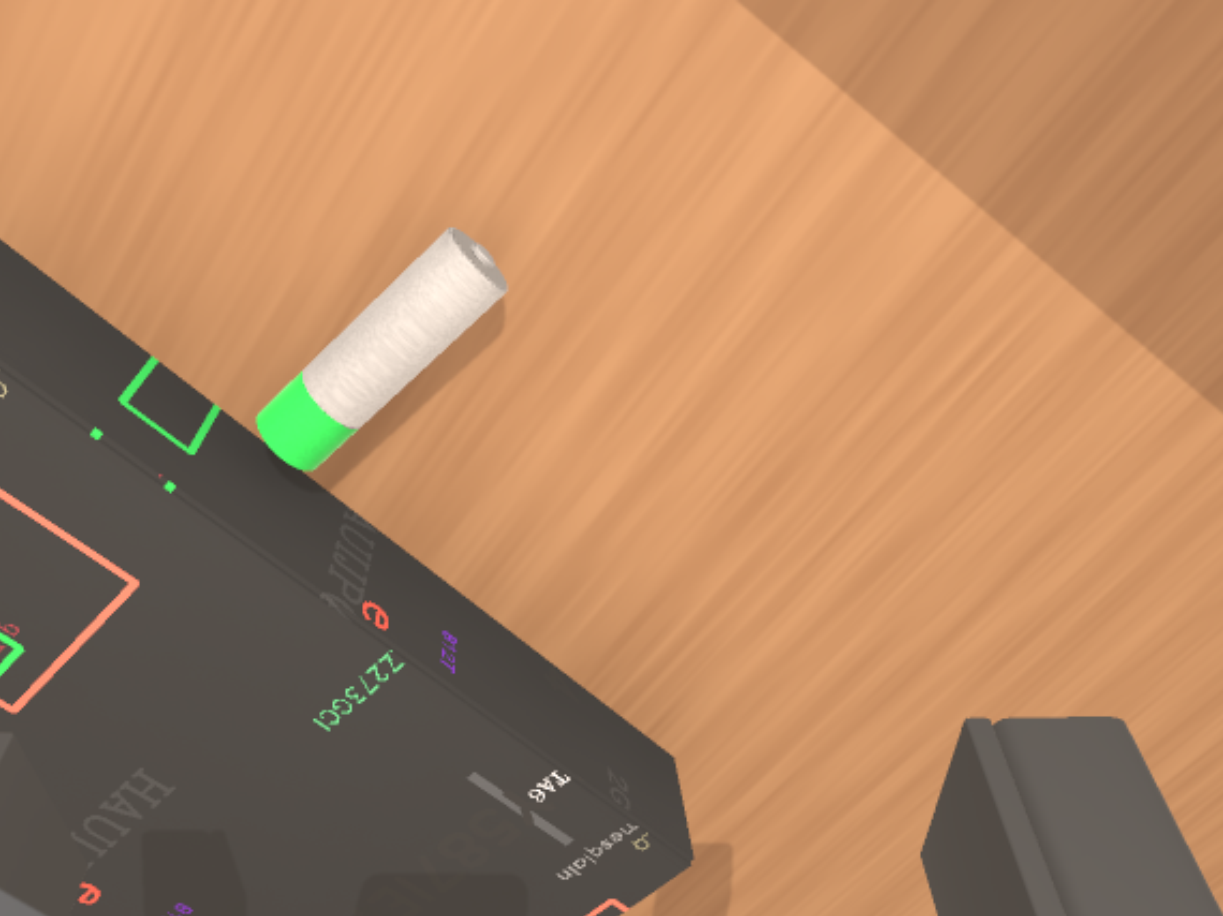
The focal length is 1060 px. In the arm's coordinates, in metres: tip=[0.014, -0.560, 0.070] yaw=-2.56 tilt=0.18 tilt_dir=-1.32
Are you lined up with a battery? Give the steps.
Battery: at (382, 350)
Spot straight below the gripper: (500, 379)
Error right in the image ≈ -0.019 m
Error up in the image ≈ 0.011 m
Image right, in the arm's axes = (cos(yaw), sin(yaw)) = (cos(-2.56), sin(-2.56)) = (-0.836, -0.549)
Image up, in the arm's axes = (-sin(yaw), cos(yaw)) = (0.549, -0.836)
Move = error right × image right + error up × image up = -0.019 × (-0.836, -0.549) + 0.011 × (0.549, -0.836) = (0.022, 0.001) m
Target = tip + move = (0.014, -0.560) + (0.022, 0.001) = (0.036, -0.559) m
Length of the move = √(0.022² + 0.001²) = 0.022 m
Lined up (within 0.02 m)? 0.022 ≥ 0.02, so no
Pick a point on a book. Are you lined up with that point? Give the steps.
Book: at (228, 685)
Spot straight below the gripper: (500, 379)
Error right in the image ≈ -0.052 m
Error up in the image ≈ -0.044 m
Image right, in the arm's axes = (cos(yaw), sin(yaw)) = (cos(-2.56), sin(-2.56)) = (-0.836, -0.549)
Image up, in the arm's axes = (-sin(yaw), cos(yaw)) = (0.549, -0.836)
Move = error right × image right + error up × image up = -0.052 × (-0.836, -0.549) + (-0.044) × (0.549, -0.836) = (0.019, 0.065) m
Target = tip + move = (0.014, -0.560) + (0.019, 0.065) = (0.033, -0.495) m
Length of the move = √(0.019² + 0.065²) = 0.068 m
Lined up (within 0.02 m)? 0.068 ≥ 0.02, so no
